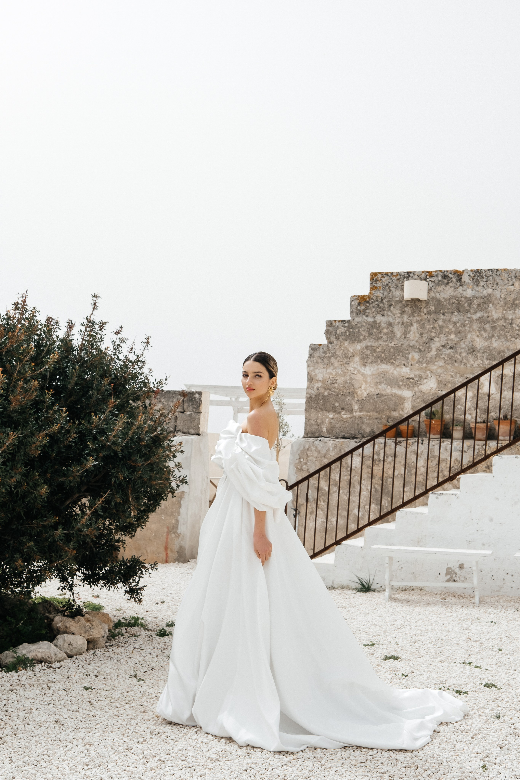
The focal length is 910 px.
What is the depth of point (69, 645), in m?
5.607
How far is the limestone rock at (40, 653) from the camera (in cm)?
551.6
